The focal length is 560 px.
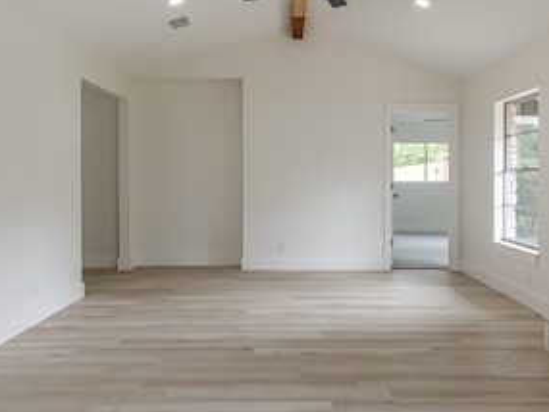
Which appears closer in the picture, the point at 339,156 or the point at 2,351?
the point at 2,351

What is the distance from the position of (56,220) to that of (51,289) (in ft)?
1.93

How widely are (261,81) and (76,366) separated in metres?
4.33

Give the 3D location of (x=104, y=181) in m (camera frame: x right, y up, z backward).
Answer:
(-2.20, 0.33, -7.39)

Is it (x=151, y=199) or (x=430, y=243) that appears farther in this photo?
(x=430, y=243)

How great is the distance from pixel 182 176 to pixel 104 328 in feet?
10.4

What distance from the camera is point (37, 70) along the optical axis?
446 centimetres

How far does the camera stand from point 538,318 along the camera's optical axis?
176 inches

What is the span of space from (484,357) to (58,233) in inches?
142

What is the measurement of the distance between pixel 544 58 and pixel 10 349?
4641mm

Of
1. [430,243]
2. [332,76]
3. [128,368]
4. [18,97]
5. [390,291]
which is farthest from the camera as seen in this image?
[430,243]

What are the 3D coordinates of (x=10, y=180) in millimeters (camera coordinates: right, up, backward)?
(-1874, 195, -4071)

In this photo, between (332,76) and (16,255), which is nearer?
(16,255)

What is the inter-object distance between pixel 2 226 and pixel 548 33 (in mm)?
4461

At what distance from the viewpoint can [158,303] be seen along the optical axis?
17.1 ft

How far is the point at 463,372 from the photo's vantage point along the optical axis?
3.27 metres

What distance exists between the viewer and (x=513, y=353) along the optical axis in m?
3.61

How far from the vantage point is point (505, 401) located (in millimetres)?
2835

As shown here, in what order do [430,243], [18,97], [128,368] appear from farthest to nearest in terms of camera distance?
[430,243] → [18,97] → [128,368]

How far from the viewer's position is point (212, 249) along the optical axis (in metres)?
7.35

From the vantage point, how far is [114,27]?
513 cm

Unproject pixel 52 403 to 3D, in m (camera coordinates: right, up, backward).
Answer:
(-1.12, -1.00, -2.95)

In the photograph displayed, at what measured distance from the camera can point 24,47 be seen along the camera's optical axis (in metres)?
4.23
